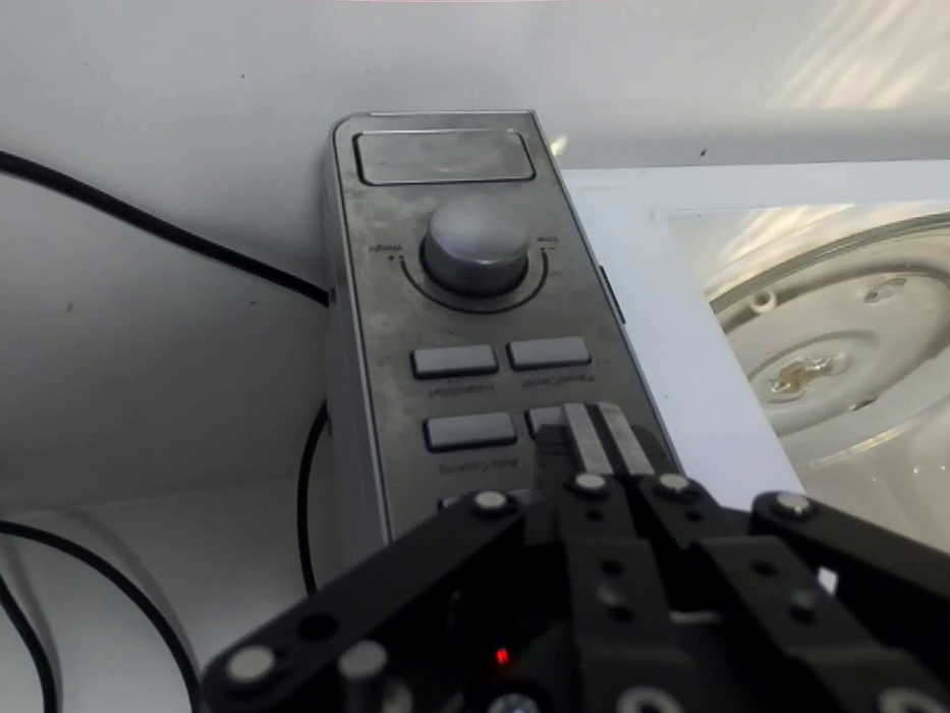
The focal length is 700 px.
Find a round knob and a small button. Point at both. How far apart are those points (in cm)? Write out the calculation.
Round knob: at (476, 242), depth ≈ 20.2 cm
Small button: at (548, 352), depth ≈ 19.3 cm
Gap across the image ≈ 3.8 cm
Depth gap = 20.2 − 19.3 = 0.9 cm
Straight-line distance = √(gap across the image² + depth gap²) = √(3.8² + 0.9²) = 3.9 cm
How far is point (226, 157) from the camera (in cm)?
26.9
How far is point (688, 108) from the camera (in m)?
0.29
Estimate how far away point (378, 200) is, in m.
0.23
